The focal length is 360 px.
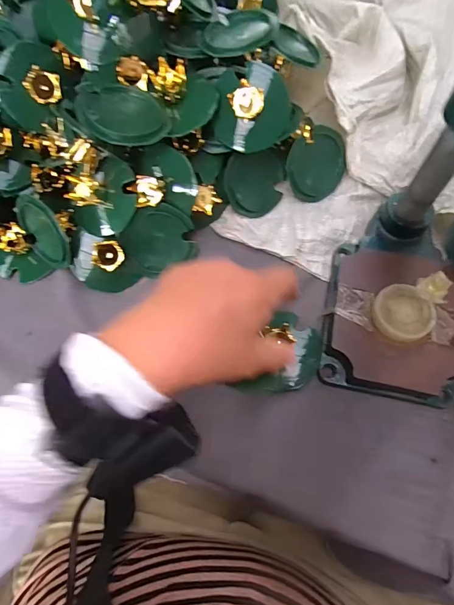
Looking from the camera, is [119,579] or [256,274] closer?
[256,274]

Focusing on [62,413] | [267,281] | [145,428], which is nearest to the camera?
[62,413]

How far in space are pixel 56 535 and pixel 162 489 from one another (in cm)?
11.5

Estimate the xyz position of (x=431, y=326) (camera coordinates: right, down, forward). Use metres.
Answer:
(0.174, 0.021, 0.311)

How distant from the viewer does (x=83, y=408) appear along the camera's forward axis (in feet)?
0.602

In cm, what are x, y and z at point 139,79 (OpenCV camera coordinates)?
(-8.2, -20.7, 33.8)

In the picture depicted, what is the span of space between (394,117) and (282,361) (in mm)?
358

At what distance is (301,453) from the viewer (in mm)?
318

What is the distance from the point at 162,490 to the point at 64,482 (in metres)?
0.230

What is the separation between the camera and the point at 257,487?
1.006 feet

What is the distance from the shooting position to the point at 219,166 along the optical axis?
36.7 centimetres

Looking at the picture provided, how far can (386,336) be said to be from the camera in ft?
1.044

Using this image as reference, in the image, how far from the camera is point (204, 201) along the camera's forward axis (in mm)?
358

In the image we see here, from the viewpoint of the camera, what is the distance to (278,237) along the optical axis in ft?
1.284

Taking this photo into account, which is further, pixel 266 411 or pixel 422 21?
pixel 422 21

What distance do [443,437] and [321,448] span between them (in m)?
0.104

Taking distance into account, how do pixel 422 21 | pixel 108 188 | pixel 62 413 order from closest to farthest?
pixel 62 413 → pixel 108 188 → pixel 422 21

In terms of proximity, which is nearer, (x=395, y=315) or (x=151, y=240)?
(x=395, y=315)

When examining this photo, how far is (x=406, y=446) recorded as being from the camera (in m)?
0.313

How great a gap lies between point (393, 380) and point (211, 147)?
278mm

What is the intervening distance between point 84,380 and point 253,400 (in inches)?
7.08

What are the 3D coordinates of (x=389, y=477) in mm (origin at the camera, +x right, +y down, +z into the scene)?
(136, 147, 306)

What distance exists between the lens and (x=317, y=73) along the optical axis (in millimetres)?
446
